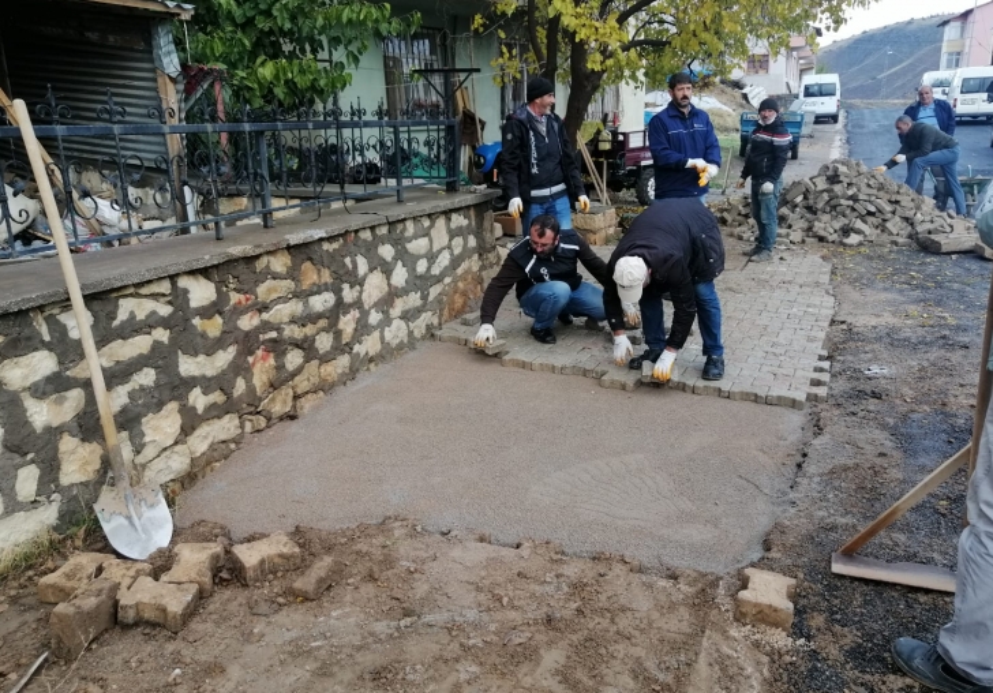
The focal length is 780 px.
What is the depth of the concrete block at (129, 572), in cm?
286.3
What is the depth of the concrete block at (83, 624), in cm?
259.8
